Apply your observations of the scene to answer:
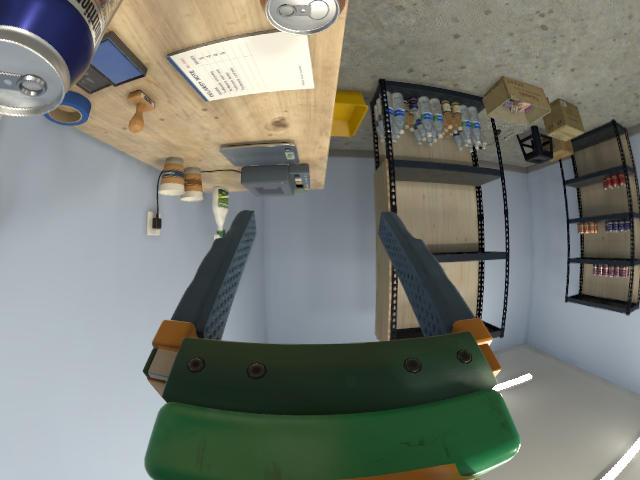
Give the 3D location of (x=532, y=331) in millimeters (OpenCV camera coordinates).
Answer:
(3172, 1366, 2815)

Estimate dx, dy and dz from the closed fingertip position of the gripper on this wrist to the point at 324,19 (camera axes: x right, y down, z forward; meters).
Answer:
(0.005, -0.158, -0.017)

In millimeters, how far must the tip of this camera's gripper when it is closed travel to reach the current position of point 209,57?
328

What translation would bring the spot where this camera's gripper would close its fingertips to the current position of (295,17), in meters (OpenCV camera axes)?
(-0.017, -0.158, -0.021)

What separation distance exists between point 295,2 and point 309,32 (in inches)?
1.36

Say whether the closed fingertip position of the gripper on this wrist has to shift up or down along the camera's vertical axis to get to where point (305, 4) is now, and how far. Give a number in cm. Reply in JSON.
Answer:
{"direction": "up", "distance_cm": 15.8}

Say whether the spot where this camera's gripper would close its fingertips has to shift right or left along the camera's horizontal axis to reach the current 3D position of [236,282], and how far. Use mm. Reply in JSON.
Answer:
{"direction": "left", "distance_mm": 38}

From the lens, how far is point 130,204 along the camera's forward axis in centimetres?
67.4

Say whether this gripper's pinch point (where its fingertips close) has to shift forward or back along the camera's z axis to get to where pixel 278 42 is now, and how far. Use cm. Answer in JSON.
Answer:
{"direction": "forward", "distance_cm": 11.4}

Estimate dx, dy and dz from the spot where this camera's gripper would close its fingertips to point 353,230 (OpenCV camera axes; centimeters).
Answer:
(38.2, -9.6, 277.6)

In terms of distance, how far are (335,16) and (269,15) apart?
50 mm

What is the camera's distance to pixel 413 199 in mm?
1860

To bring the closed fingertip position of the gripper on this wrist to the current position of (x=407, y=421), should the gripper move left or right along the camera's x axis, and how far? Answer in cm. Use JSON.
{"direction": "right", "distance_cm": 1.9}

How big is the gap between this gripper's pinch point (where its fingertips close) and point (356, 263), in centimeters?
281.2

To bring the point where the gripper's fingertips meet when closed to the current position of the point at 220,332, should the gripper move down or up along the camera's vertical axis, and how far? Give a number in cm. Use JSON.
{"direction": "down", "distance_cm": 4.7}

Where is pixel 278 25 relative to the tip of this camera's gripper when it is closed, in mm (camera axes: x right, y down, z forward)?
(-31, -158, -13)

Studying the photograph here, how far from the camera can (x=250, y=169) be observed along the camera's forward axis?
2.811ft

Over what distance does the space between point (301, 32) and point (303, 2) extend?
0.109ft

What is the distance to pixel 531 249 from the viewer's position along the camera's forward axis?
9.774 ft

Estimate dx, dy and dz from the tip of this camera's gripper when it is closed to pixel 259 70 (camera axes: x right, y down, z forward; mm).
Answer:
(-94, -256, 177)
